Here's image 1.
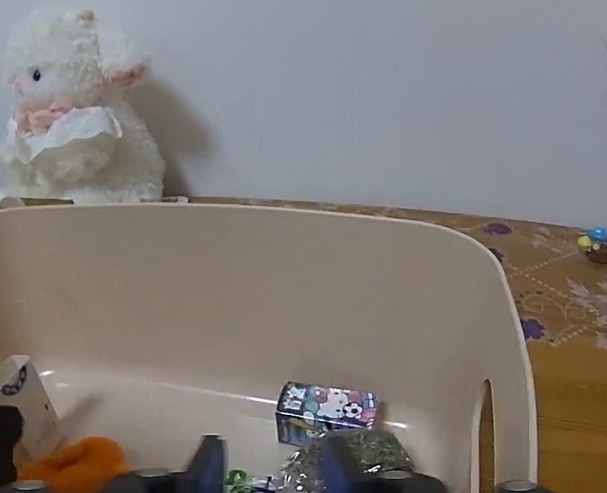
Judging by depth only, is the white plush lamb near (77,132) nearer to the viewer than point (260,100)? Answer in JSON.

{"value": true}

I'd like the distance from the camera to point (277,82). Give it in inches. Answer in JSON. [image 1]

{"value_in": 20.1}

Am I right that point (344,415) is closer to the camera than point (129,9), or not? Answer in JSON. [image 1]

{"value": true}

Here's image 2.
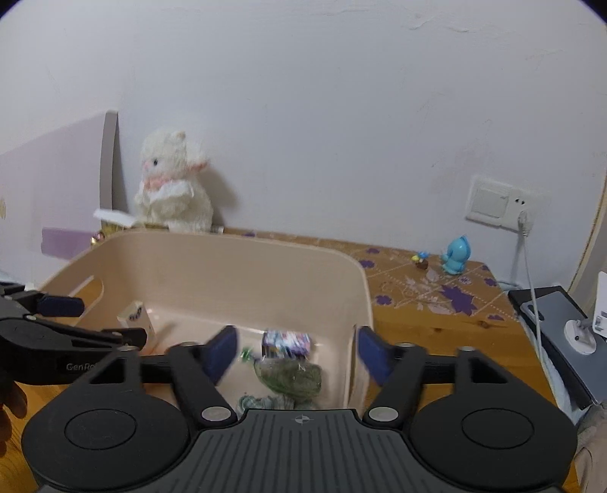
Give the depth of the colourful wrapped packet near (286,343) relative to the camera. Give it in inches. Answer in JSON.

{"value_in": 11.0}

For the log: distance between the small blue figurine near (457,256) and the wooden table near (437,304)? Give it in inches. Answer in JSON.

{"value_in": 4.5}

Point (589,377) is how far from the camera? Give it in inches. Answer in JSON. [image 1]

{"value_in": 12.5}

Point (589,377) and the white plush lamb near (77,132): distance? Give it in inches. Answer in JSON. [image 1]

{"value_in": 16.8}

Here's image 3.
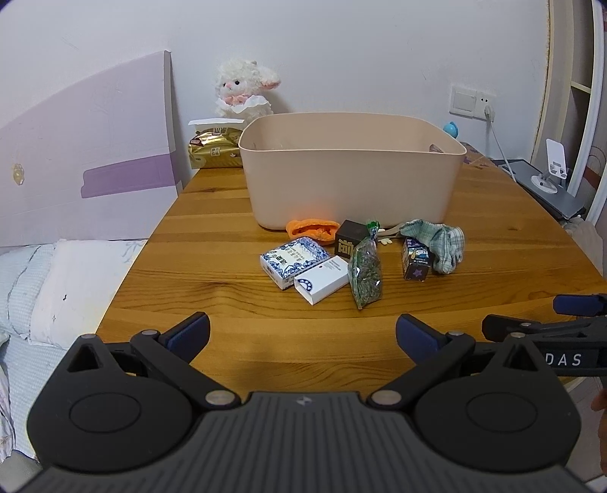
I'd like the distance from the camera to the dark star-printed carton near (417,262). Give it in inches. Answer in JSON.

{"value_in": 11.3}

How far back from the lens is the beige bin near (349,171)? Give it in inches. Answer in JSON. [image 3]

{"value_in": 12.2}

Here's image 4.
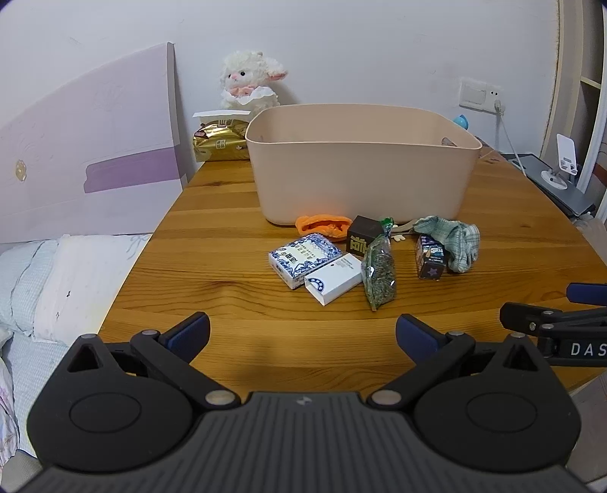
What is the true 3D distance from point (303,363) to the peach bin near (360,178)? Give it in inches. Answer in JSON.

{"value_in": 8.0}

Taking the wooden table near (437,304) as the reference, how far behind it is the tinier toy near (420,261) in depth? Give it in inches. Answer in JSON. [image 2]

{"value_in": 3.4}

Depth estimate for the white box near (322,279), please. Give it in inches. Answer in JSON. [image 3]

{"value_in": 11.2}

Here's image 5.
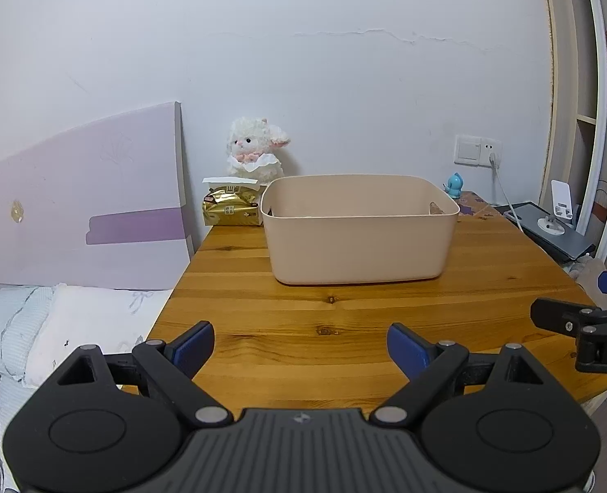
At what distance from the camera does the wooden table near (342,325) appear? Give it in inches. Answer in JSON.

{"value_in": 14.9}

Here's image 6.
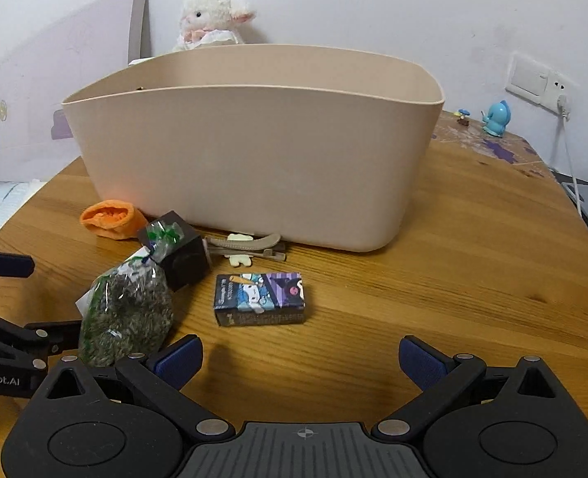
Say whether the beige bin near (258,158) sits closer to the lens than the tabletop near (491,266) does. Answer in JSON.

{"value": true}

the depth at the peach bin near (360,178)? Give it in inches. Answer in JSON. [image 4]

{"value_in": 12.0}

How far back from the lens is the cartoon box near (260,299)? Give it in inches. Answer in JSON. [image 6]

{"value_in": 6.3}

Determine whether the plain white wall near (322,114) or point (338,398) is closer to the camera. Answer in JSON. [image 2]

{"value": "point (338,398)"}

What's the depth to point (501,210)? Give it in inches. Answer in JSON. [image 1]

{"value_in": 20.4}

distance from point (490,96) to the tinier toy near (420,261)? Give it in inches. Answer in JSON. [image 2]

{"value_in": 13.6}

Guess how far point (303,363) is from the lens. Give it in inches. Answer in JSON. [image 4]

{"value_in": 8.7}

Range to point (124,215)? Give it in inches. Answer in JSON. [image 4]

{"value_in": 29.3}

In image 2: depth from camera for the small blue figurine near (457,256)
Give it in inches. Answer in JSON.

{"value_in": 17.6}

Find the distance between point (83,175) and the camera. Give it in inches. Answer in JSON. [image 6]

{"value_in": 12.7}

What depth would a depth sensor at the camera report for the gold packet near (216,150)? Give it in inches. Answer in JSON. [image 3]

{"value_in": 21.2}

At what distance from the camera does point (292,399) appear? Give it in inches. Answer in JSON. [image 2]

{"value_in": 9.1}

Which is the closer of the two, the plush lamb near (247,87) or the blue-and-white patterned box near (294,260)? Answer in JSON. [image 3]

{"value": "blue-and-white patterned box"}

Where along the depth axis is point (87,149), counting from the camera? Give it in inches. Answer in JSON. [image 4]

{"value_in": 24.7}

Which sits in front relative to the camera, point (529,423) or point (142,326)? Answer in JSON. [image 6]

{"value": "point (529,423)"}

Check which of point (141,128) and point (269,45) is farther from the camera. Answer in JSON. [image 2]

{"value": "point (141,128)"}

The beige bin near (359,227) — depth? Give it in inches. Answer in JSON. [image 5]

{"value_in": 15.2}

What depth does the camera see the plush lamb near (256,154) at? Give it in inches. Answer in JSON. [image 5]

{"value_in": 27.6}

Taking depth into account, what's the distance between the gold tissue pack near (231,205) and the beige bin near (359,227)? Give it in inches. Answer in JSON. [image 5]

{"value_in": 13.8}

